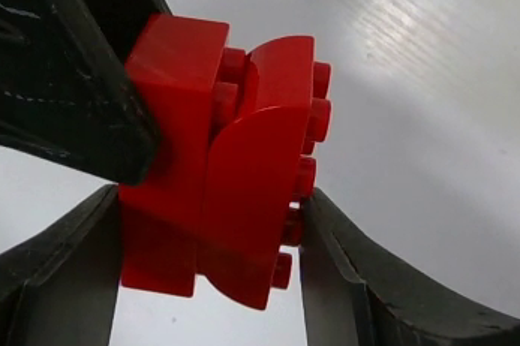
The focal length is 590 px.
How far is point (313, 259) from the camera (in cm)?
11.2
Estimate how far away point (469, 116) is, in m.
0.27
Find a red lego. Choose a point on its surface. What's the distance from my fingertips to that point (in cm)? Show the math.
Where the fingertips would meet: pixel (210, 200), depth ≈ 14.9 cm
Red lego: pixel (242, 117), depth ≈ 11.9 cm
Forward = object depth − fingertip depth = 11.9 − 14.9 = -3.0 cm
Right of the fingertips ≈ 0.8 cm
Down from the fingertips ≈ -2.0 cm
Distance = √(forward² + right² + down²) = √((-3.0)² + 0.8² + (-2.0)²) = 3.7 cm
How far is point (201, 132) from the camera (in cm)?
12.2
